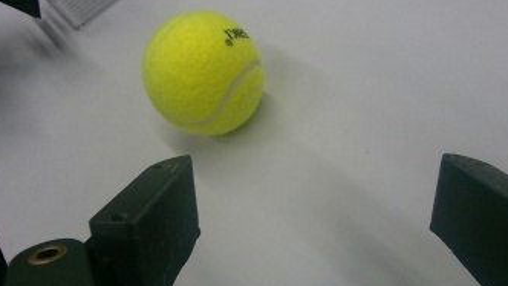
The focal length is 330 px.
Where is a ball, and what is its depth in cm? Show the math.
Position in the image: (204, 72)
Endpoints: (143, 73), (263, 73)
Apparent size = 263 - 143 = 120 px
Actual size ~ 6.2 cm
Depth = focal length * actual size / apparent size = 330 * 6.2 / 120 = 17.1 cm
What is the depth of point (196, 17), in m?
0.166
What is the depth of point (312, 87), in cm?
20.7
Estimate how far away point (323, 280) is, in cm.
14.5
